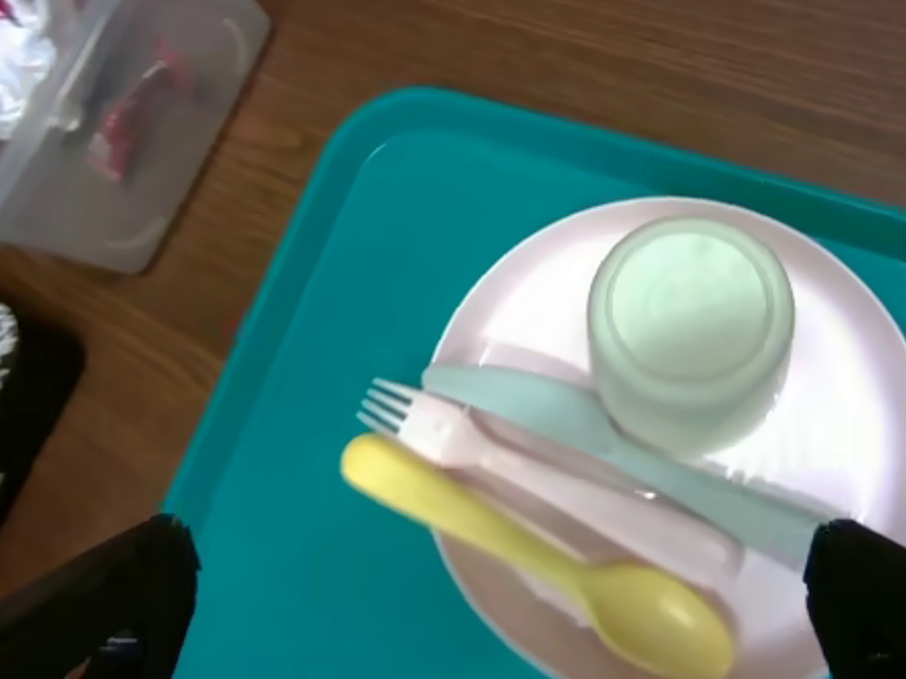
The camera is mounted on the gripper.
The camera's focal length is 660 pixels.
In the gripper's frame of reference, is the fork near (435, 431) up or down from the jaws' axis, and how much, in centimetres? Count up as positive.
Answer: -7.9
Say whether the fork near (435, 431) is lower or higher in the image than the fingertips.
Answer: Higher
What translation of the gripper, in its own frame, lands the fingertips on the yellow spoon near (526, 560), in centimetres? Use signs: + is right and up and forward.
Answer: (+0.9, -11.2, +10.9)
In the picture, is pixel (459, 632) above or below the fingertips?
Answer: Below
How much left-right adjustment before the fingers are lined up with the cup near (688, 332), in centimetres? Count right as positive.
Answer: +5.4
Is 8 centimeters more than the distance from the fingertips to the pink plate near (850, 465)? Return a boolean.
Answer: False
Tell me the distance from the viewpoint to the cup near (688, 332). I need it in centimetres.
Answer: 19.0
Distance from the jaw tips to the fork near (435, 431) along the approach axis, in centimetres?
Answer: 14.5
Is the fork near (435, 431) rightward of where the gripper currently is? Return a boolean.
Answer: False
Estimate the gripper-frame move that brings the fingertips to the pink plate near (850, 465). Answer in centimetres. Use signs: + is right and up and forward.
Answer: (+12.6, -7.7, +12.0)
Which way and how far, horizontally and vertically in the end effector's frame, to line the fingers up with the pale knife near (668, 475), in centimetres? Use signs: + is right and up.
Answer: (+6.3, -8.8)
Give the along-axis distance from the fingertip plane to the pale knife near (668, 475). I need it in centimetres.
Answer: 12.8
